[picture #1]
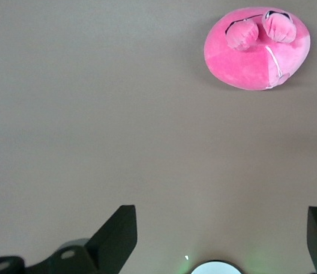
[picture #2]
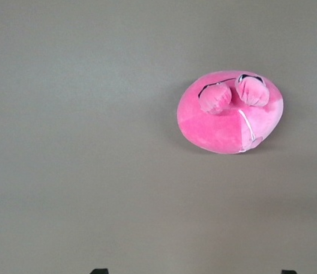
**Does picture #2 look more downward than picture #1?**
No.

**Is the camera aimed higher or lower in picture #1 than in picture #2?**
Lower.

